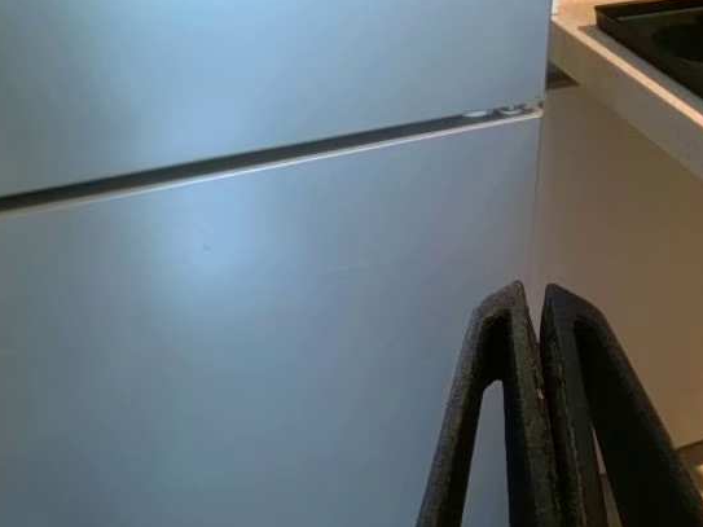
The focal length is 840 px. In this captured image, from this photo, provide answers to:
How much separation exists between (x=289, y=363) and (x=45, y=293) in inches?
9.31

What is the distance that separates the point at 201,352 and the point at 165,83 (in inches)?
10.28

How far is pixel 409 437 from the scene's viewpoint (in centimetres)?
97.0

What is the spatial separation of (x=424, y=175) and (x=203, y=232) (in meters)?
0.205

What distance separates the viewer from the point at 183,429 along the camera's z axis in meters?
0.852

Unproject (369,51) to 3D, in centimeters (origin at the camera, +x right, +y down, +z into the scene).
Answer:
(1.7, -17.3, 70.6)

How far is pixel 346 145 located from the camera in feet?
2.487

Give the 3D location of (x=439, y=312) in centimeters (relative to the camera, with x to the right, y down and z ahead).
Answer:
(9.3, 5.2, 88.0)

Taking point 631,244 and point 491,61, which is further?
point 631,244

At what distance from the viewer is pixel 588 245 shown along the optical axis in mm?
997

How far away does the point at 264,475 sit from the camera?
926mm

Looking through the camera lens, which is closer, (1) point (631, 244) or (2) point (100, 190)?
(2) point (100, 190)

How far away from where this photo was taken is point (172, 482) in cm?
88.7

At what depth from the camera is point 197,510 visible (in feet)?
3.018

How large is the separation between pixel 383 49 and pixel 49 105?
0.259 meters

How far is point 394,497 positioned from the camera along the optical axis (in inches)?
40.15
